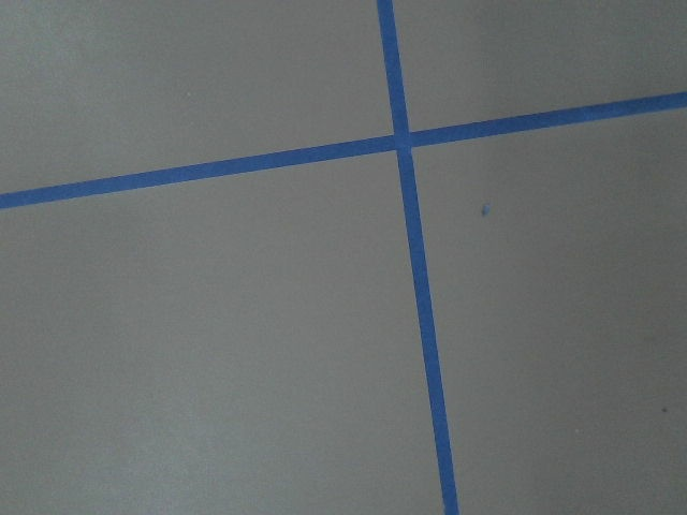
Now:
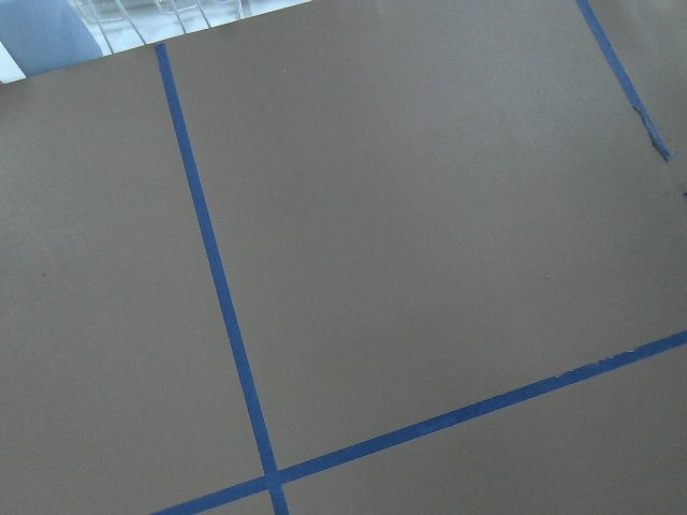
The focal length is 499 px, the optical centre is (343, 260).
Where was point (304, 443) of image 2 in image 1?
[443, 107]
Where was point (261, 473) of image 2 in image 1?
[390, 132]
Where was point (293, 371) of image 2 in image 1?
[443, 22]
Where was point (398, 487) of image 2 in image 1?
[541, 172]
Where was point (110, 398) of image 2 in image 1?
[224, 21]
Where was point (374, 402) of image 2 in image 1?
[532, 74]
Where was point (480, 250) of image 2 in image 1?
out of view
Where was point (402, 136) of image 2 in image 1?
out of view
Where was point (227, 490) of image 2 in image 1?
[349, 144]
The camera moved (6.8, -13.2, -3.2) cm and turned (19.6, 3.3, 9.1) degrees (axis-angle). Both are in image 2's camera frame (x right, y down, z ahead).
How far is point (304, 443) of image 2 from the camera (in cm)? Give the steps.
Same point in image 1: (443, 107)
Lens distortion: small
With the camera's turn undone = (443, 107) rotated by (-19.6, -3.3, -9.1) degrees = (399, 271)
Shift in y = 271 - 443 = -172 px
Pixels from centre = 271 - 260 = 11 px
Depth = (focal length × move down - pixels from centre × move ahead) / shift = (499 × (-13.2) - 11 × (-3.2)) / (-172) = (-6586.8 - (-35.2)) / (-172) = -6551.6 / (-172) = 38.1 cm
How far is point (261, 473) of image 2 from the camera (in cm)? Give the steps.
Same point in image 1: (390, 132)
Lens distortion: small
With the camera's turn undone = (390, 132) rotated by (-19.6, -3.3, -9.1) degrees = (353, 302)
Shift in y = 302 - 473 = -171 px
Pixels from centre = 302 - 260 = 42 px
Depth = (focal length × move down - pixels from centre × move ahead) / shift = (499 × (-13.2) - 42 × (-3.2)) / (-171) = (-6586.8 - (-134.4)) / (-171) = -6452.4 / (-171) = 37.7 cm
